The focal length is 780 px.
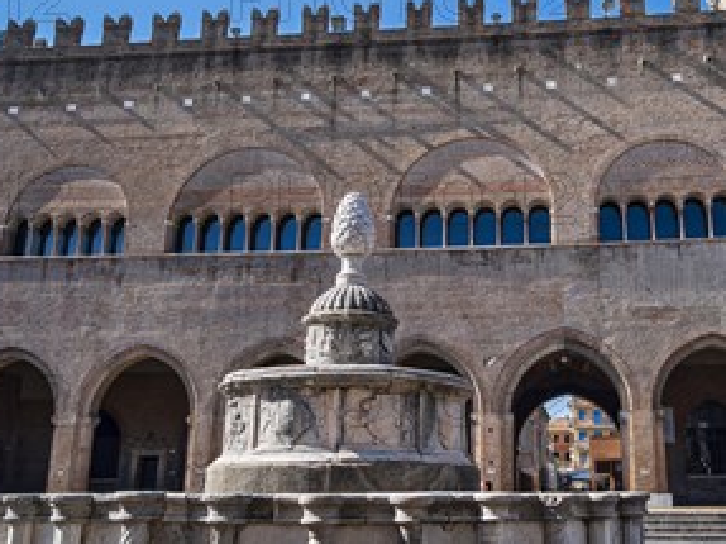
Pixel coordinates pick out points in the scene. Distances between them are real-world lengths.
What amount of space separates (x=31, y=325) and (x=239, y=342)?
5.50m

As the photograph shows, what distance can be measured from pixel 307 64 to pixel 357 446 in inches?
690

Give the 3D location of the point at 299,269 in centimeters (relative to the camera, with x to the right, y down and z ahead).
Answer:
(-151, -7, 2028)

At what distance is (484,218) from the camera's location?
1993 centimetres

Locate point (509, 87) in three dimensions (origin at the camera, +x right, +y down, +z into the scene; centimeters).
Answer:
(394, -493, 2054)

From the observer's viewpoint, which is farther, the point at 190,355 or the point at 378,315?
the point at 190,355

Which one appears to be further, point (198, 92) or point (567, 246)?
point (198, 92)

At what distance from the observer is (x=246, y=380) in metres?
6.69

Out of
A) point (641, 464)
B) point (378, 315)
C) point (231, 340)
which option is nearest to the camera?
point (378, 315)

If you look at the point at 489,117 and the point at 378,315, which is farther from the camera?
the point at 489,117

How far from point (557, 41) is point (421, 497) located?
1868 centimetres

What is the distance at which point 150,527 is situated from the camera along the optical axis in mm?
4511

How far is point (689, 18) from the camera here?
19773mm

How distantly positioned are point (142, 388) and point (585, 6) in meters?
16.1

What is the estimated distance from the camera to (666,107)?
19.3 meters

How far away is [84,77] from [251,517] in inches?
850

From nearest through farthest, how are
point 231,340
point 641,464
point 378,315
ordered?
point 378,315, point 641,464, point 231,340

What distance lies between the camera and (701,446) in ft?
64.0

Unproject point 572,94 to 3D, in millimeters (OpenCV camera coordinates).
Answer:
(5549, -4678, 20062)

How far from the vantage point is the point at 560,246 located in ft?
61.8

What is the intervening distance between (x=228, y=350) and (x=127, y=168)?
6074 mm

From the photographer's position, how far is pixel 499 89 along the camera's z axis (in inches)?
810

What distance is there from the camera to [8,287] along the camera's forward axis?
72.0 feet
